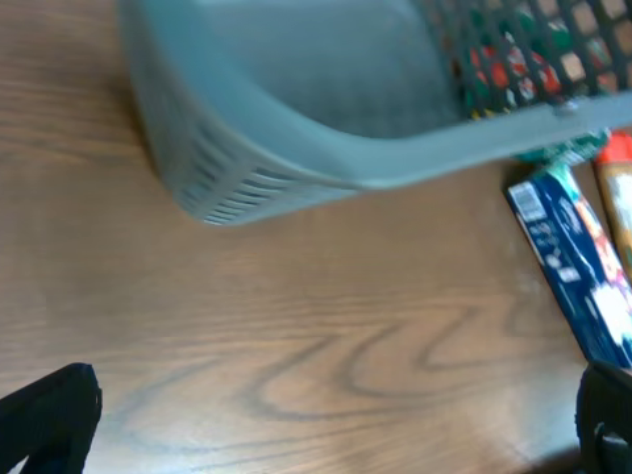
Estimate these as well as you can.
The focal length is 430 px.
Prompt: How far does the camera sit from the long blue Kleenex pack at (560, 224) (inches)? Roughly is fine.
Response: 20 in

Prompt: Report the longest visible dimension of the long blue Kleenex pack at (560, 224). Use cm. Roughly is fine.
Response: 26 cm

